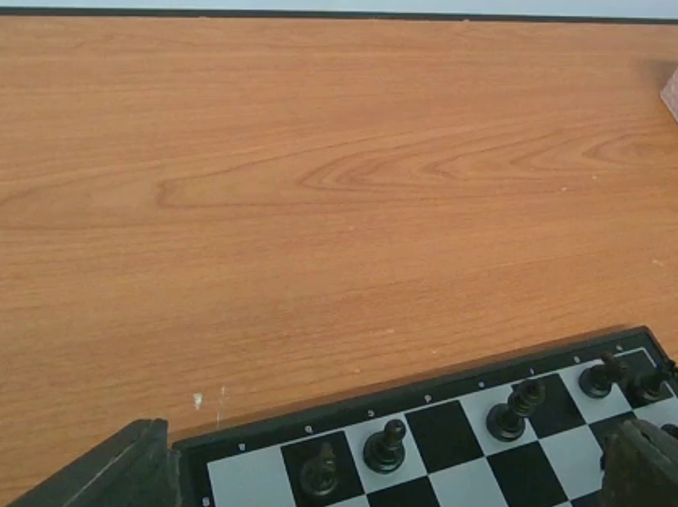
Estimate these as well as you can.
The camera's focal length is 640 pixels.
How deep is the small black pawn @ (505,423) relative to the fingertips, in the gripper's pointing direction? Report lengths in centimeters.
17.6 centimeters
My fingers vs the small black pawn @ (505,423): how far apart, left to right? Report lengths in centimeters.
Right 5.8 centimeters
